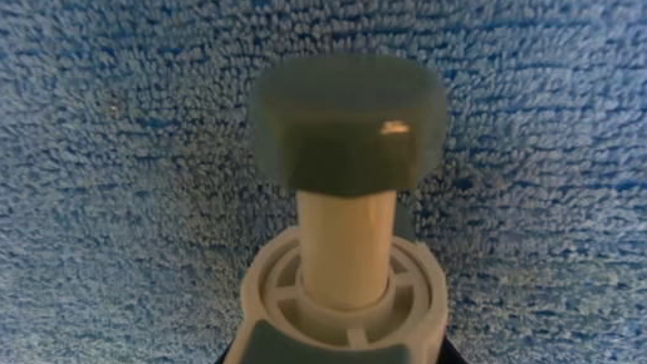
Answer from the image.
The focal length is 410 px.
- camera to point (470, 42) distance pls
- 3.0 inches.
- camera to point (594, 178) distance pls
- 3.3 inches.
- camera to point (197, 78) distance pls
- 3.5 inches.
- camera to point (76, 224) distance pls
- 4.5 inches.
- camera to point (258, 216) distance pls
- 4.0 inches.
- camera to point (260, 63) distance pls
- 3.3 inches.
